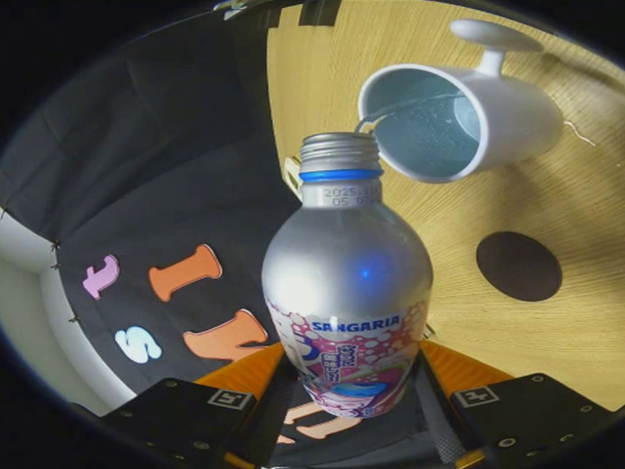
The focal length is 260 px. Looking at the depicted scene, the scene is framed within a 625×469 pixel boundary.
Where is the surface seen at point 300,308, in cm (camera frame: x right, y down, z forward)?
(-0.4, 2.6, 7.5)

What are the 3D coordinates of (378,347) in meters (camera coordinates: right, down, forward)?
(0.021, 0.044, 0.077)

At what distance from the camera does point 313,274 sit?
7.4 cm

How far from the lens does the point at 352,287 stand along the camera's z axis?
71 mm

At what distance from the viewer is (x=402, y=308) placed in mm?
73

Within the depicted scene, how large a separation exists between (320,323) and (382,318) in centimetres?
1.9

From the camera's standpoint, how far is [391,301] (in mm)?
71

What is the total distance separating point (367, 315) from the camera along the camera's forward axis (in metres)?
0.071

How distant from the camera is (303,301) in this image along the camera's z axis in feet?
0.244

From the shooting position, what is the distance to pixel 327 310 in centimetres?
7.2

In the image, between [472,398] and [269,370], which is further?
[269,370]

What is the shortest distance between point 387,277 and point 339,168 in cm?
4.1

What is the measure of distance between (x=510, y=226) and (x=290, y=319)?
157mm

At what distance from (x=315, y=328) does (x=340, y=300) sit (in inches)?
0.60

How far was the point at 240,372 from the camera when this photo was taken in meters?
0.093
